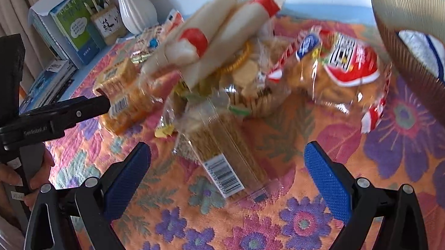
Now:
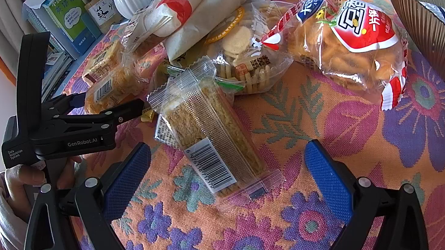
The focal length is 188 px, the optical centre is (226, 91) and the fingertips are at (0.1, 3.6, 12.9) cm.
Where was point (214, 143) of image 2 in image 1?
[227, 158]
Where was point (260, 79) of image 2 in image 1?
[263, 106]
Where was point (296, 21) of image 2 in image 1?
[295, 59]
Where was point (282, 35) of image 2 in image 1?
[283, 71]
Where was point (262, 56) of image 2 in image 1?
[266, 87]
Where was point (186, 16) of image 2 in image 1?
[203, 50]
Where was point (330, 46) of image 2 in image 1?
[322, 80]
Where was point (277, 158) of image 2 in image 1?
[276, 170]
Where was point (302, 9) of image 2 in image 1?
[301, 48]
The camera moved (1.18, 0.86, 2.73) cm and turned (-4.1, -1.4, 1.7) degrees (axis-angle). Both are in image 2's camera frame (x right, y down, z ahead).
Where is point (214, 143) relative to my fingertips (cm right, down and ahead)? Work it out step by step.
Same point in image 1: (227, 158)
Lens distortion: small
With the camera's turn undone = (227, 158) rotated by (4.1, 1.4, -1.7) degrees = (233, 143)
Disparity in x = 233 - 214 = 19 px
Pixels from centre = 233 - 226 = 7 px
Depth = (focal length * move right - pixels from centre * move ahead) / disparity = (188 * 1.18 - 7 * 2.73) / 19 = (221.84 - 19.11) / 19 = 202.73 / 19 = 10.7 cm
Right of the camera = (x - centre x) * depth / focal length = (214 - 226) * 10.7 / 188 = -0.7 cm
Down from the camera = (y - centre y) * depth / focal length = (143 - 91) * 10.7 / 188 = 3.0 cm
Offset = (right, down, depth) - fingertips = (-0.7, 3.0, 10.7) - (0.1, 3.6, 12.9) = (-0.8, -0.6, -2.2) cm
Is that point where the fingertips would close? maybe
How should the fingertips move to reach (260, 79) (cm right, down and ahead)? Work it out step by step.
Same point in image 1: (263, 106)
Lens distortion: small
With the camera's turn undone = (263, 106) rotated by (4.1, 1.4, -1.7) degrees = (268, 91)
Disparity in y = 91 - 79 = 12 px
Pixels from centre = 91 - 91 = 0 px
Depth = (focal length * move down - pixels from centre * move ahead) / disparity = (188 * 0.86 - 0 * 2.73) / 12 = (161.68 - 0) / 12 = 161.68 / 12 = 13.5 cm
Right of the camera = (x - centre x) * depth / focal length = (260 - 226) * 13.5 / 188 = 2.4 cm
Down from the camera = (y - centre y) * depth / focal length = (79 - 91) * 13.5 / 188 = -0.9 cm
Offset = (right, down, depth) - fingertips = (2.4, -0.9, 13.5) - (0.1, 3.6, 12.9) = (2.3, -4.5, 0.6) cm
Is that point where the fingertips would close? no
